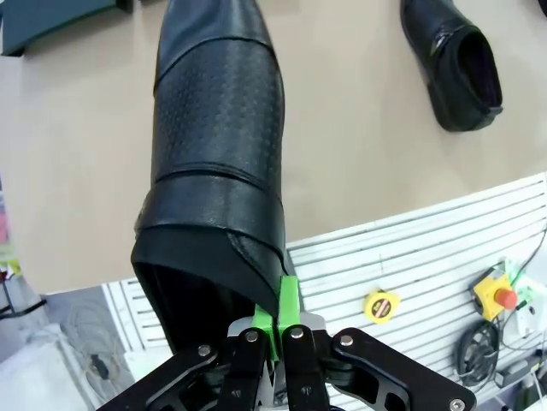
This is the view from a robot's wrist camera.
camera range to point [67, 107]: 36.2 cm.
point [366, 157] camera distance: 38.9 cm.
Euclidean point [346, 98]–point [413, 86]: 10.4 cm.
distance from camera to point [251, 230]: 11.9 cm.
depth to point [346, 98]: 38.1 cm.
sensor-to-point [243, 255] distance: 11.4 cm.
